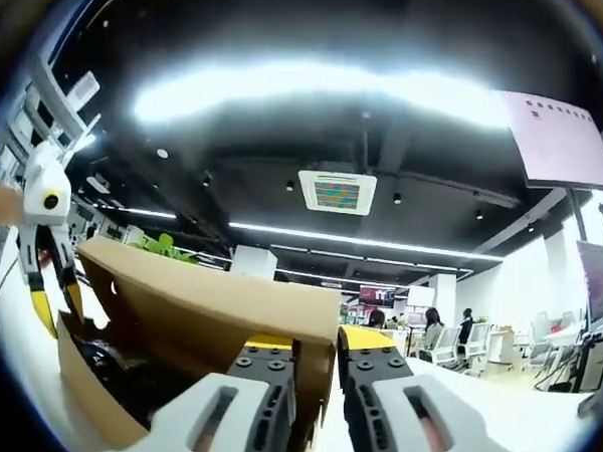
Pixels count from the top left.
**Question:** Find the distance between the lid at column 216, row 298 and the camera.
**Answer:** Approximately 0.11 meters.

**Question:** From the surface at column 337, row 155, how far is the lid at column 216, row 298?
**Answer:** About 2.51 meters, straight-line.

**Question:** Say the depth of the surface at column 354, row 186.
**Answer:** 2.52 meters, roughly.

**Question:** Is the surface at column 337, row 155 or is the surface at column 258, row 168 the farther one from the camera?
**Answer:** I think the surface at column 258, row 168.

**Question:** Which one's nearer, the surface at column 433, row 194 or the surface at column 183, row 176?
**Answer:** The surface at column 433, row 194.

